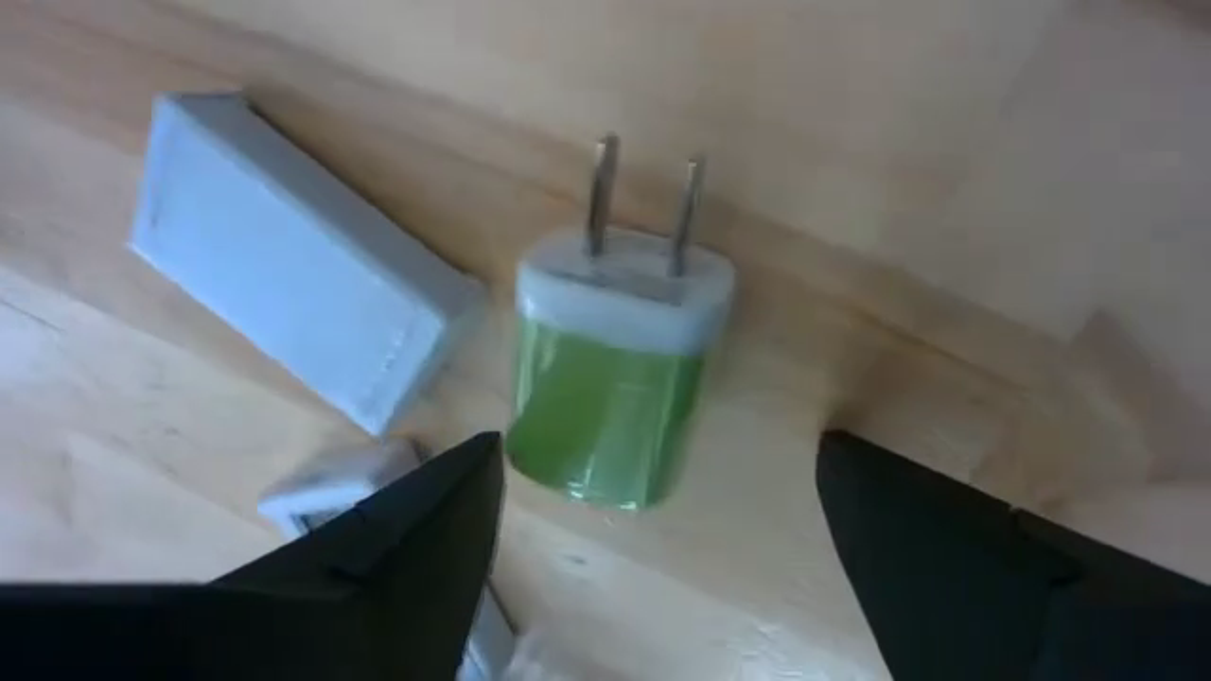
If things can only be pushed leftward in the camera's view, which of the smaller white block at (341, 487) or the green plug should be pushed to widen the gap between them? the smaller white block
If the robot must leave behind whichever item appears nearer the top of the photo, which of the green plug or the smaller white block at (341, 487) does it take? the smaller white block
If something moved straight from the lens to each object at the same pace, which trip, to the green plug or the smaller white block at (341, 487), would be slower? the smaller white block
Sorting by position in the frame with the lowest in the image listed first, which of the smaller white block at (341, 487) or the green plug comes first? the smaller white block
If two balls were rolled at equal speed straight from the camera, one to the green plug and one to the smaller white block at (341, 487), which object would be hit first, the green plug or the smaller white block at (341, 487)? the green plug
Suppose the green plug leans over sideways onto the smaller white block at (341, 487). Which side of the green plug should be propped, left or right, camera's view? left
